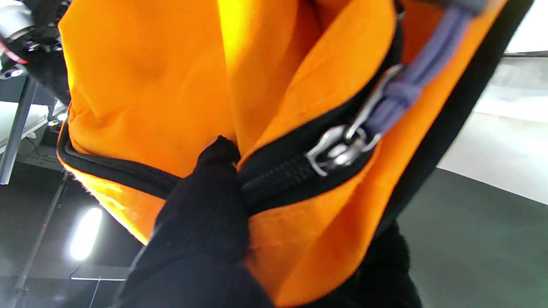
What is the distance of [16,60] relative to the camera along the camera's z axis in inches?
9.61

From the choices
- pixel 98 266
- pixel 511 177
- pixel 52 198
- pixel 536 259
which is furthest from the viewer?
pixel 52 198

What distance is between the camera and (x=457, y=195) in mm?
480

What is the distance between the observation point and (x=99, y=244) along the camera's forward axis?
298.4 centimetres

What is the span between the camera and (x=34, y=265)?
241.4cm

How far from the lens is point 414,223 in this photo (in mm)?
503

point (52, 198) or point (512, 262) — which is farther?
point (52, 198)

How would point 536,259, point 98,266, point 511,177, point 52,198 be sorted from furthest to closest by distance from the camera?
1. point 52,198
2. point 98,266
3. point 511,177
4. point 536,259

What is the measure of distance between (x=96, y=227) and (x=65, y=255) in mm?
439

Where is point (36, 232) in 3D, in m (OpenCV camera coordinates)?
(-2.715, 0.800, 2.683)

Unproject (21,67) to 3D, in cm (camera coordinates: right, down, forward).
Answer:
(-27.4, -10.6, 25.3)

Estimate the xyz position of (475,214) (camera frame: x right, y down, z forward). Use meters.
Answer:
(0.402, 0.099, 0.450)

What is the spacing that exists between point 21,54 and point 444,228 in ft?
2.31

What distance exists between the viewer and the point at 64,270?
254.6 cm

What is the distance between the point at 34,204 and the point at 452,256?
4.19 m

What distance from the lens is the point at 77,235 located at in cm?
286.4

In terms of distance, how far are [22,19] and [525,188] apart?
77.3cm

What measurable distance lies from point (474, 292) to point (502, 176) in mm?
223

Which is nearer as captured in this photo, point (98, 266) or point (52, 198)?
point (98, 266)

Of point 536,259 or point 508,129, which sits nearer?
point 536,259

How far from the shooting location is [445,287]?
432 millimetres

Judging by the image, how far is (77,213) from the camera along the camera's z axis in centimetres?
317.7

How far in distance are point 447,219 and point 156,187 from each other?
562 millimetres
